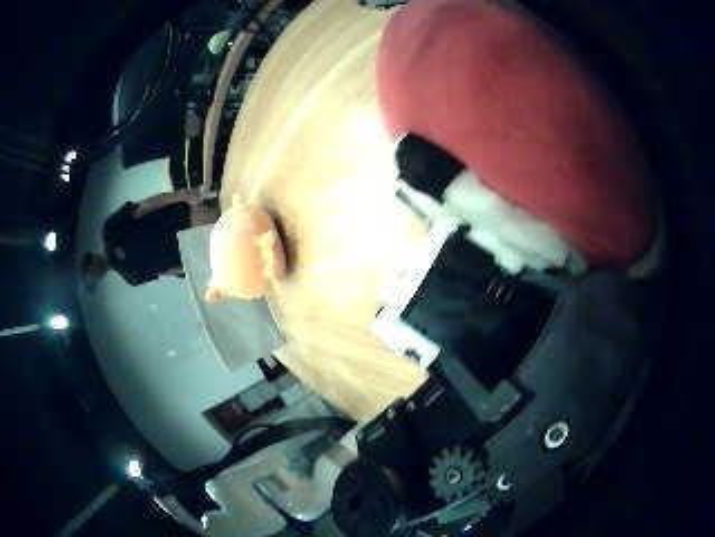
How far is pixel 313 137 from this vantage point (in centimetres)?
12.8

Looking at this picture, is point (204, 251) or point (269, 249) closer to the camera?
point (269, 249)

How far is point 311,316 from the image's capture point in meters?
0.230

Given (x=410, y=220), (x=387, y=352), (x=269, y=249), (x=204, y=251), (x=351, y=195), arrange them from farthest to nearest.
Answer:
(x=204, y=251)
(x=269, y=249)
(x=387, y=352)
(x=351, y=195)
(x=410, y=220)

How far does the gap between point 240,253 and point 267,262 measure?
1.22 inches

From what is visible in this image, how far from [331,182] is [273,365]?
9.657ft

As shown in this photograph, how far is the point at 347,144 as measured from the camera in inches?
4.26

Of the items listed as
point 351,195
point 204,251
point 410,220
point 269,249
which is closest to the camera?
point 410,220

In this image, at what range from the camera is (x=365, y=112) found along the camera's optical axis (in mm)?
90

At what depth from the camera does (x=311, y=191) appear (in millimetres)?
151

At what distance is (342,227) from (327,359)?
0.212 meters

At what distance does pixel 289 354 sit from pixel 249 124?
0.565 meters

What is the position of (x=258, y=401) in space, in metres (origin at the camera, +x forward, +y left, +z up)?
(1.991, 1.612, -2.258)

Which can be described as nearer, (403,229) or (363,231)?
(403,229)

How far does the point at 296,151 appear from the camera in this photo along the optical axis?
15.1 centimetres

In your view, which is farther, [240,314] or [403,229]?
[240,314]

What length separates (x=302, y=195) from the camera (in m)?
0.163

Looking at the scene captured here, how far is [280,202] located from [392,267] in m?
0.170

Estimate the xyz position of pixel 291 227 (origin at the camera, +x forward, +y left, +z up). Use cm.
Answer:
(19.6, 7.9, 4.5)

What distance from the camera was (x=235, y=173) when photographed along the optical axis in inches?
13.38

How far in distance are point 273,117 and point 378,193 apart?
20.4 cm

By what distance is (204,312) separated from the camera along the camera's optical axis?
260mm

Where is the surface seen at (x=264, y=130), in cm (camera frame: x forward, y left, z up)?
(18.8, 13.6, 19.7)
